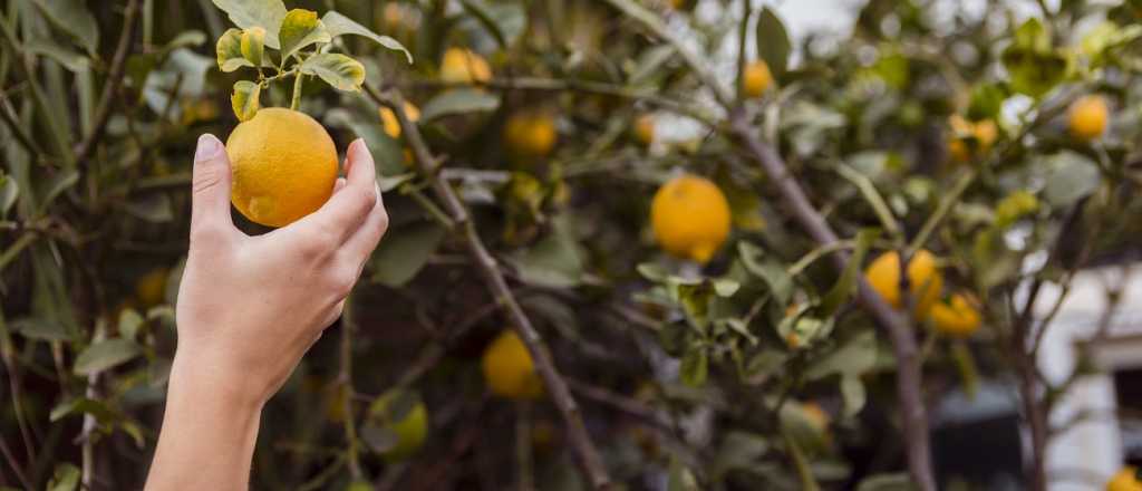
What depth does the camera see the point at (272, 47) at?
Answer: Roughly 844 mm.
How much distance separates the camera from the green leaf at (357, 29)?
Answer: Roughly 835 mm.
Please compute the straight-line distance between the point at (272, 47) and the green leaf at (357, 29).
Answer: Roughly 50 mm.
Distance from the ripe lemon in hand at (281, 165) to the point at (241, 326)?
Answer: Roughly 100 mm.
